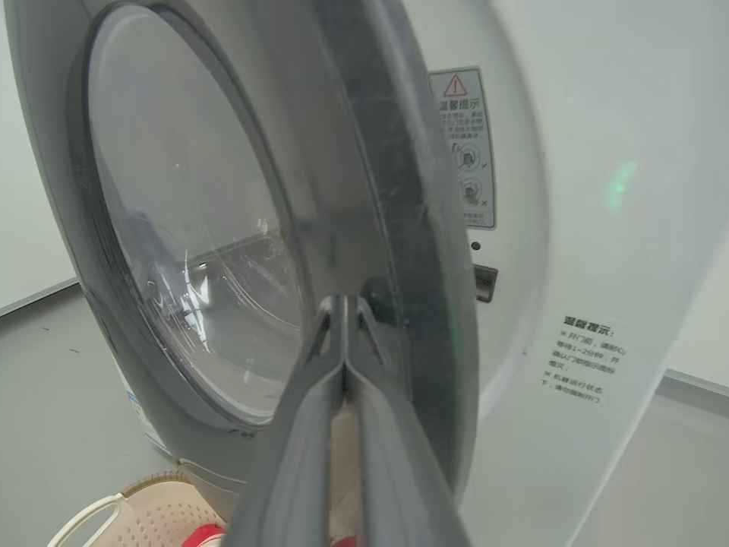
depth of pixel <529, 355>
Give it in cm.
Depth: 21cm.
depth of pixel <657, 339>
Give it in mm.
Maybe 171mm.
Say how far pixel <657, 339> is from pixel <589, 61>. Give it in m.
About 0.12m apart.
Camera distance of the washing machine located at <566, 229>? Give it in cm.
The depth is 18cm.
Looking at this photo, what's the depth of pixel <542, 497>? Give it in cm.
Estimated at 23cm.
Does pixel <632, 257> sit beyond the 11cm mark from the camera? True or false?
True
